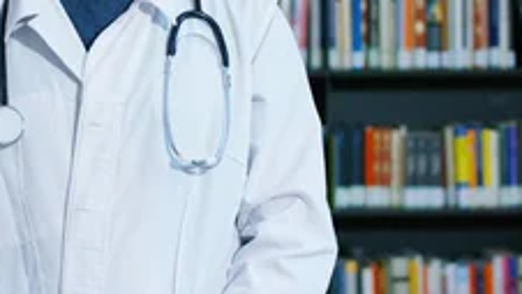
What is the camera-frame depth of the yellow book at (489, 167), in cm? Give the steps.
Edges: (491, 128), (491, 206)
Physical span across the view ≈ 22.9 cm
Span in pixels = 206 - 128 = 78 px
Focal length ≈ 1290 px
Distance = focal length · physical span / span in pixels = 1290 · 22.9 / 78 = 378.7 cm
